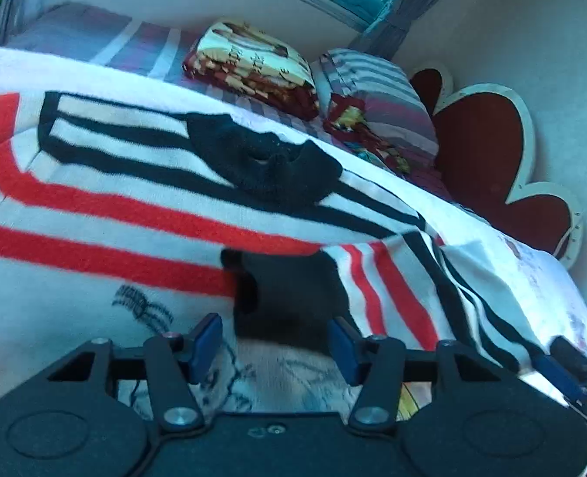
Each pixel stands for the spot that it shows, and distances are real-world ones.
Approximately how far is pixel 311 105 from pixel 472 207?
0.818 m

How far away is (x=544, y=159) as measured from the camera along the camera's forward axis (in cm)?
100.3

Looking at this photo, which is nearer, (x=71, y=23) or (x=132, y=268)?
(x=132, y=268)

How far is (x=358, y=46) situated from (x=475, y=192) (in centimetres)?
100.4

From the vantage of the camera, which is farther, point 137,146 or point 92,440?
point 137,146

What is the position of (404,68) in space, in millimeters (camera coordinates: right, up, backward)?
(675, 1019, -1645)

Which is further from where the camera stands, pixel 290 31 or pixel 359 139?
pixel 290 31

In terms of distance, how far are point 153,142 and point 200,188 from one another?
0.050 meters

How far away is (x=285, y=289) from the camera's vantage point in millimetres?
155

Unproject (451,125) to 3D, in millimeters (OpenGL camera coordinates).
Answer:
(803, 568, -1406)

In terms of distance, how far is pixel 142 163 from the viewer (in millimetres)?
185

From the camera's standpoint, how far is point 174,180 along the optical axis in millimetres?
191

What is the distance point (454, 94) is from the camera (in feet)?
4.575

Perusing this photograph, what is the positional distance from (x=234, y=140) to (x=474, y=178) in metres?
1.349

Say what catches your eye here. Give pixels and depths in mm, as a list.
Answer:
- folded blanket [251, 68]: 941 mm
- sweater [112, 207]: 153 mm
- dark cuff [286, 294]: 155 mm
- black collar [268, 159]: 259 mm
- headboard [490, 150]: 1194 mm
- bed [547, 281]: 563 mm

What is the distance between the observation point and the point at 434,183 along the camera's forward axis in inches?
52.75

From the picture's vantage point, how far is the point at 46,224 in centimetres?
12.4

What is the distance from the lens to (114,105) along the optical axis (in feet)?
0.666
